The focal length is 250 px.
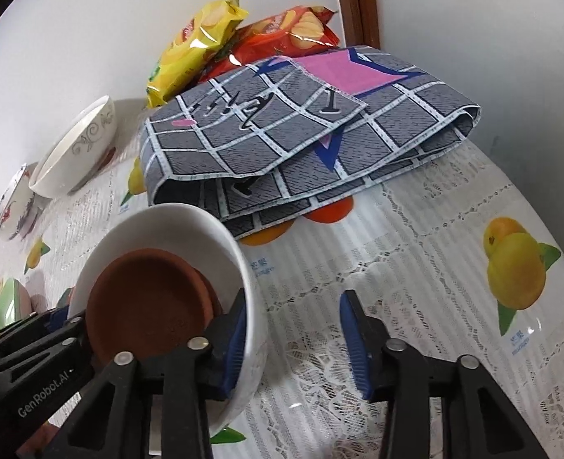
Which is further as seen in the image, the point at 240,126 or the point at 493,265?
the point at 240,126

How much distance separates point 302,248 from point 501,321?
0.135m

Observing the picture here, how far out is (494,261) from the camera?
0.118 metres

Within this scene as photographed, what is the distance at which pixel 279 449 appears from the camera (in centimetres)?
9.9

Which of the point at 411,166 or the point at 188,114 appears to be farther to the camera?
the point at 188,114

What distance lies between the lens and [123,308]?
0.366ft

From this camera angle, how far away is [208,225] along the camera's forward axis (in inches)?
4.49

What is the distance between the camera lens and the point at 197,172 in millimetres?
140

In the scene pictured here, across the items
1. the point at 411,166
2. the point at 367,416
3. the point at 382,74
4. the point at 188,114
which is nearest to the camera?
the point at 367,416

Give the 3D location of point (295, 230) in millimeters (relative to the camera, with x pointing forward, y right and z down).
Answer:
(165, 9, 1)

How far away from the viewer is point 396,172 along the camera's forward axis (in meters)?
0.159

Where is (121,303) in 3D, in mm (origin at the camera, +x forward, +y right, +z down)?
(111, -86, 38)

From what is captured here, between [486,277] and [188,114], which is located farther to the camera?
[188,114]

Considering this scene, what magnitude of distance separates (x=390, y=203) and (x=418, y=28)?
341mm

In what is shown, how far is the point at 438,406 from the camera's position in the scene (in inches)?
3.55

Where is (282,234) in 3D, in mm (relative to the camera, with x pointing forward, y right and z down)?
(166, 0, 3)

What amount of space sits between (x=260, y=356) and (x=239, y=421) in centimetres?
6.7

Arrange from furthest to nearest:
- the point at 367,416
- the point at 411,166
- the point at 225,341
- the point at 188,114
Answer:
the point at 188,114 → the point at 411,166 → the point at 367,416 → the point at 225,341

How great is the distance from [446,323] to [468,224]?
2.71 inches

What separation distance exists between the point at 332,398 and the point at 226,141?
18.4 centimetres

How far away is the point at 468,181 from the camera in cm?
15.0

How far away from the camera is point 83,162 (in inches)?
10.17

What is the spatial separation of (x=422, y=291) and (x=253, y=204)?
0.113 m
